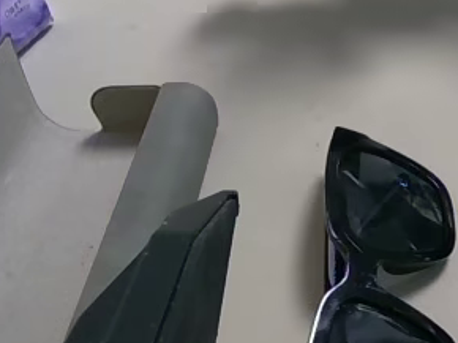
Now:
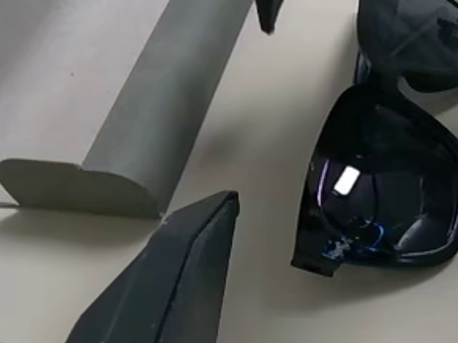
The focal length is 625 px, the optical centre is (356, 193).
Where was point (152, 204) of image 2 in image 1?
out of view
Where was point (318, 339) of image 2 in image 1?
out of view
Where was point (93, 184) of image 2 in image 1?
out of view
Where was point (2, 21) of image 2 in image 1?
out of view
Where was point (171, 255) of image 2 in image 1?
on the gripper
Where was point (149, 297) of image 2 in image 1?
on the gripper
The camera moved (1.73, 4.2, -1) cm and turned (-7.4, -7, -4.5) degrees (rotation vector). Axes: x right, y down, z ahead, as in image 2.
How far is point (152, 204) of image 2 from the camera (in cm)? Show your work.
Same point in image 1: out of view, so can't triangulate
Depth by eye ≈ 21.4 cm
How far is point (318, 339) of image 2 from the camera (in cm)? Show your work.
Same point in image 1: out of view, so can't triangulate
Depth by eye ≈ 19.0 cm
